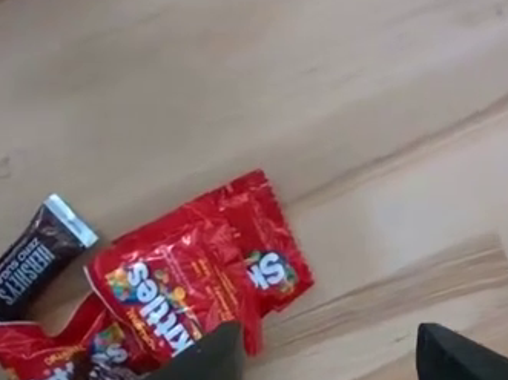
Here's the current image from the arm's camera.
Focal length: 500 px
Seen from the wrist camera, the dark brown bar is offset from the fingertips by 13.3 cm to the left.
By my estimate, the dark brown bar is 23.8 cm from the camera.
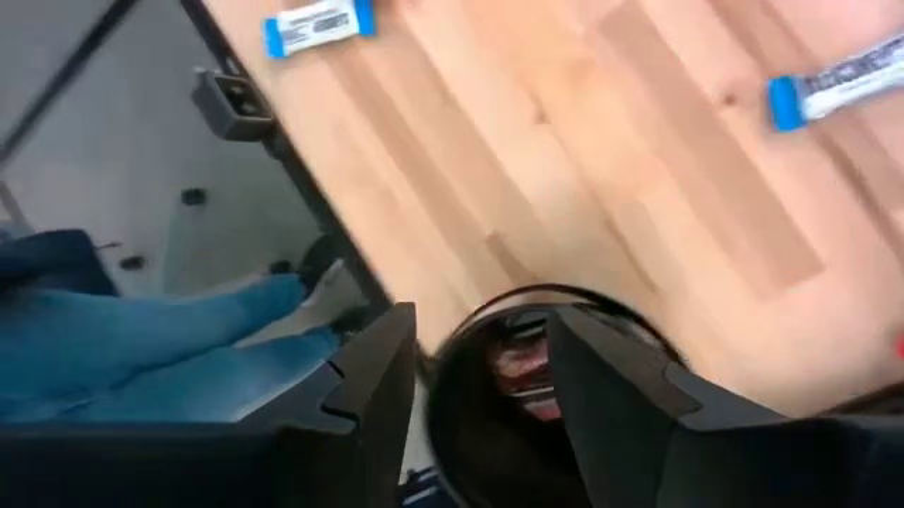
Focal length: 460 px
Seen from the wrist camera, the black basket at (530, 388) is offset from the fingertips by 4.6 cm to the right.
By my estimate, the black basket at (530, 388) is 32.8 cm from the camera.
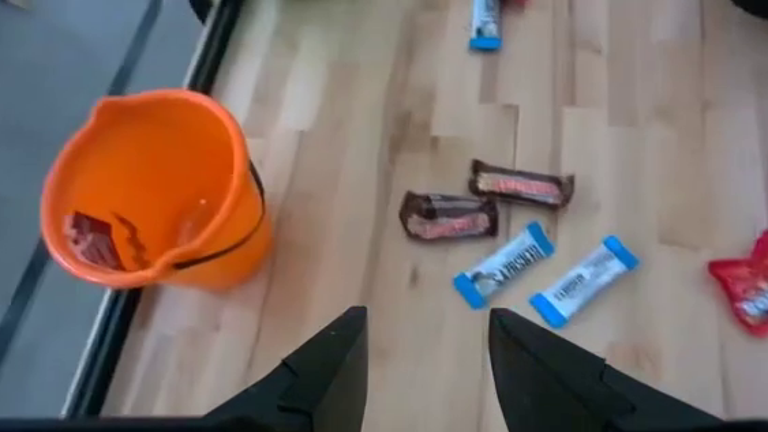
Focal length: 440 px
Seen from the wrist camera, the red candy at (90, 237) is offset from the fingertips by 25.8 cm to the left.
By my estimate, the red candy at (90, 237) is 36.1 cm from the camera.
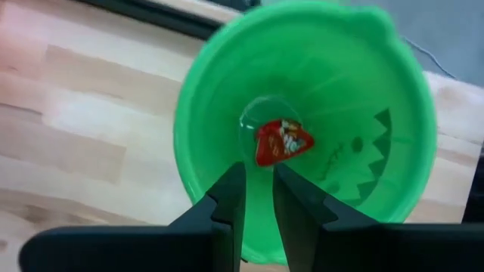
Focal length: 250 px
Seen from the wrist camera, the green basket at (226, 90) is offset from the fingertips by 2.3 cm to the left.
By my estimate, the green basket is 21.3 cm from the camera.
